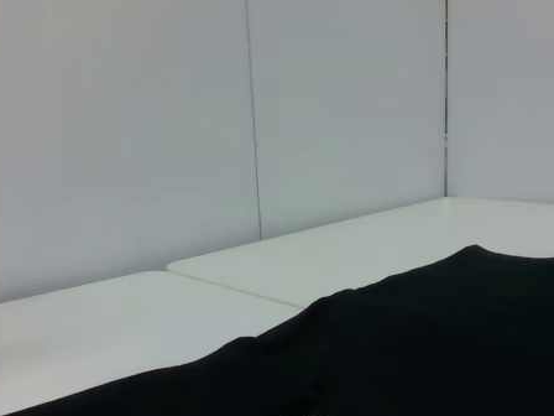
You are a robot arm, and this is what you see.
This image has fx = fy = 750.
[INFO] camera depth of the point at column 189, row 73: 37 inches
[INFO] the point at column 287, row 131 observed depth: 42 inches
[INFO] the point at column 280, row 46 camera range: 41 inches
